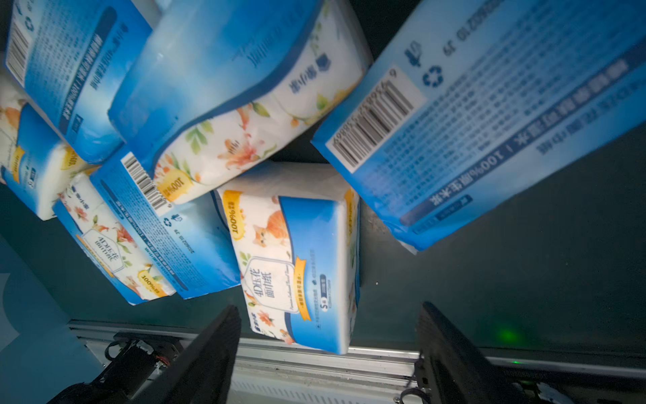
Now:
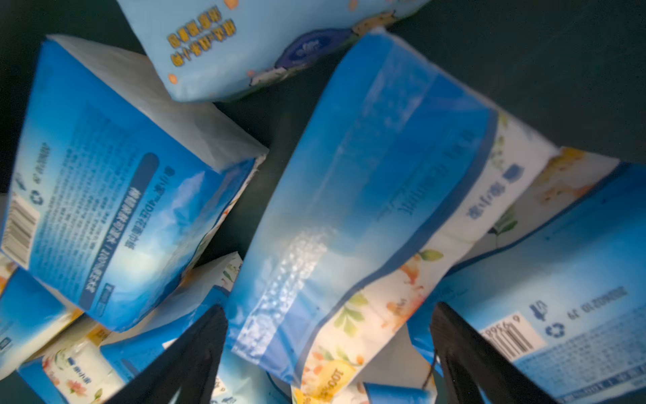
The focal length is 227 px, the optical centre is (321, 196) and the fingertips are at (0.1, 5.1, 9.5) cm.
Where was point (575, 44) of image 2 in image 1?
out of view
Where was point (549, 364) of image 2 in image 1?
[434, 129]
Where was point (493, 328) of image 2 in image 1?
[369, 98]
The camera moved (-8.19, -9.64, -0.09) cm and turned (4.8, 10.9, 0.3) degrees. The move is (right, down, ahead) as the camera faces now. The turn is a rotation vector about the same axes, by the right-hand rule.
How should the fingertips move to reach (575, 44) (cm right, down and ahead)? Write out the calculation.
In image 1: out of view, so can't triangulate
Estimated depth ≈ 12.6 cm
Right of the camera ≈ 14.2 cm
Down from the camera ≈ -7.9 cm
From the fingertips = (right, down, depth) - fingertips = (14.2, -7.9, 12.6) - (0.1, 5.1, 9.5) = (14.1, -13.0, 3.1) cm
Would the fingertips close on that exact spot? no
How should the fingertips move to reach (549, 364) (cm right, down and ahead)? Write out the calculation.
In image 1: (434, 129)
Lens distortion: small
Corrected for the turn = (434, 129) rotated by (-4.8, -10.9, -0.3) degrees = (382, 153)
Parallax in y = 153 - 364 = -211 px
Pixels from centre = 153 - 196 = -43 px
Depth = (focal length · move down - pixels from centre · move ahead) / parallax = (227 · (-9.64) - (-43) · (-0.09)) / (-211) = (-2188.28 - 3.87) / (-211) = -2192.15 / (-211) = 10.4 cm
Right of the camera ≈ 10.5 cm
Down from the camera ≈ 7.2 cm
From the fingertips = (right, down, depth) - fingertips = (10.5, 7.2, 10.4) - (0.1, 5.1, 9.5) = (10.4, 2.1, 0.9) cm
Would the fingertips close on that exact spot? no
